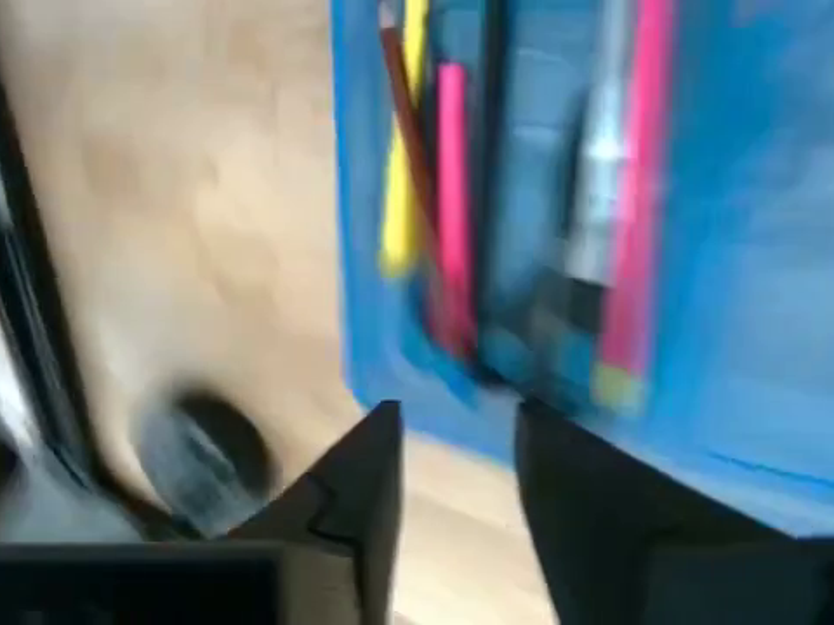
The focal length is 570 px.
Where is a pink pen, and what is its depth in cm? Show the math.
Position in the image: (454, 224)
Opposite edges: (451, 63), (457, 354)
Size in pixels = √((457 − 451)² + (354 − 63)²) = 291 px
Real size ≈ 12.7 cm
Distance from the camera = focal length × real size ÷ size in pixels = 570 × 12.7 ÷ 291 = 24.9 cm
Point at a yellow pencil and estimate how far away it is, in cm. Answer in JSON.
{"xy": [400, 216], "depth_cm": 25.5}
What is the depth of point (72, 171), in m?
0.392
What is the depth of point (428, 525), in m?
0.352
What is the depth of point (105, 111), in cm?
34.8
